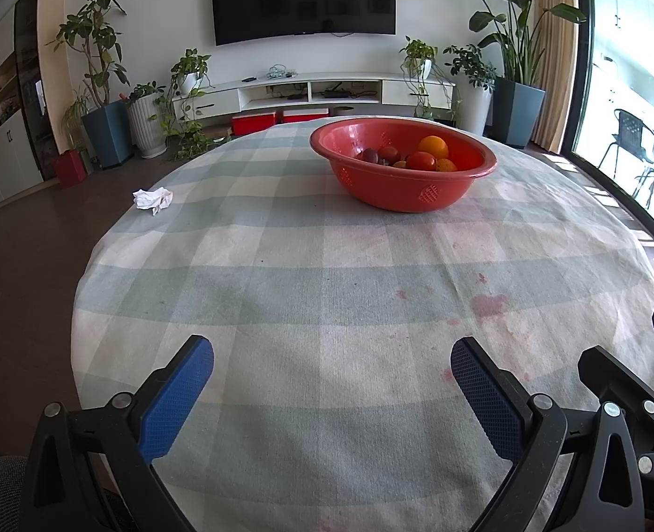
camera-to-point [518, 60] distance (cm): 136
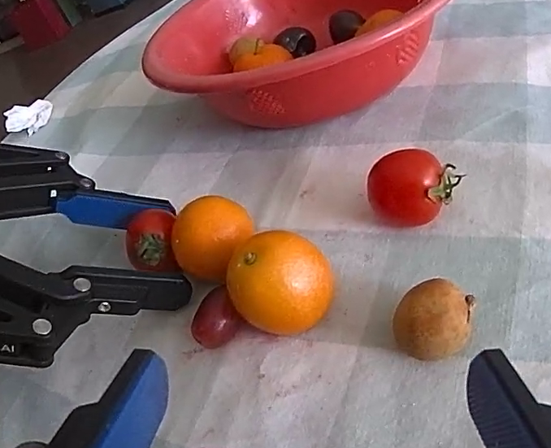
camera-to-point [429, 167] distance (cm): 19
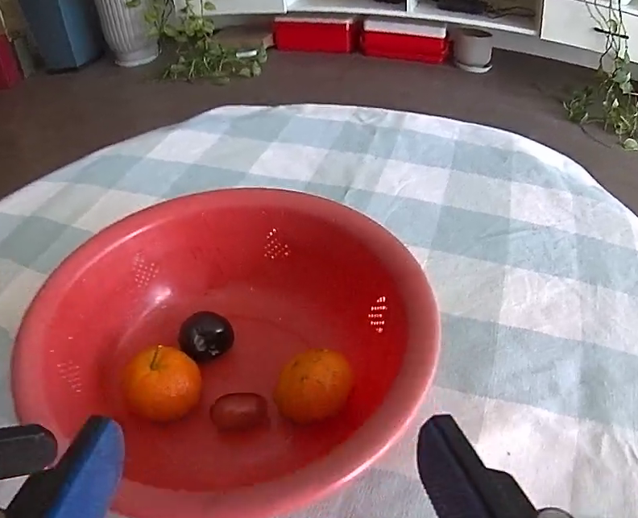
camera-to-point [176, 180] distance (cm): 41
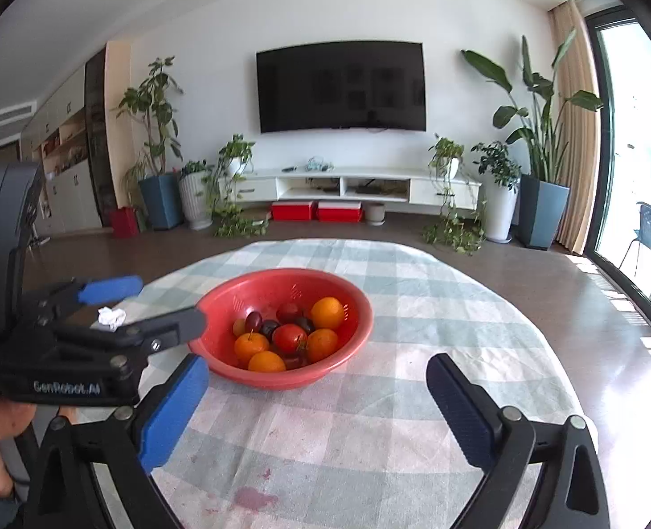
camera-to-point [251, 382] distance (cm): 19
